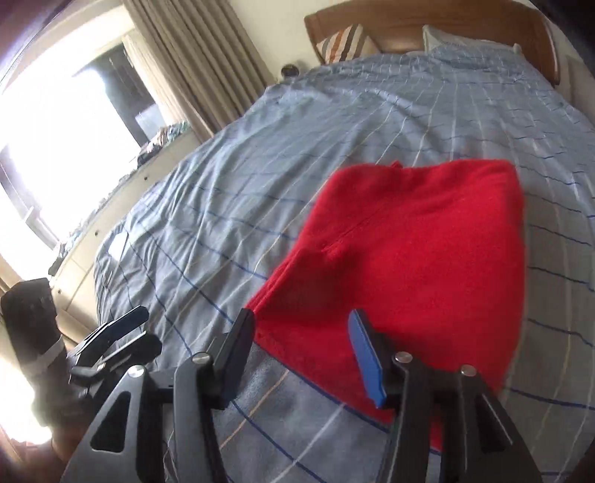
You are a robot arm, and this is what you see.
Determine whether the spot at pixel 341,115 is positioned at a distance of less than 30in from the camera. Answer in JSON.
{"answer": true}
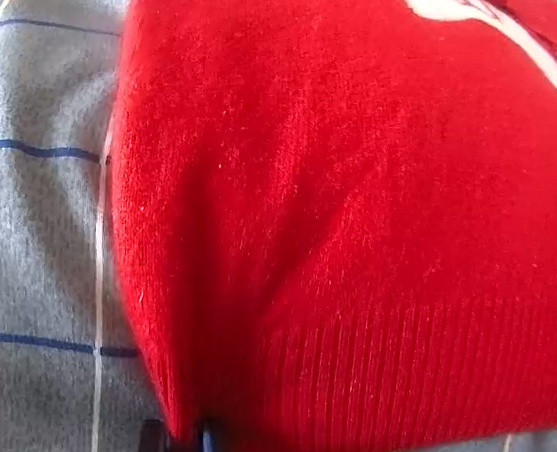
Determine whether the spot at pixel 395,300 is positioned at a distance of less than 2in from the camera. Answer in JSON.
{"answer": false}
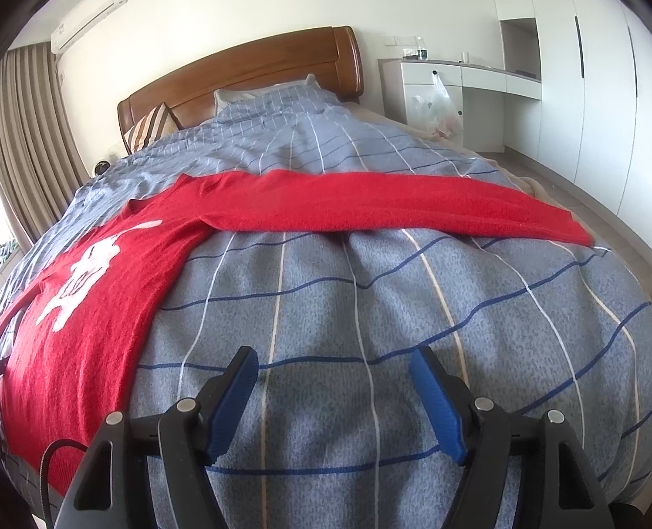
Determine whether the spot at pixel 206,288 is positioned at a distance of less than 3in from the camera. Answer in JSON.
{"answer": false}
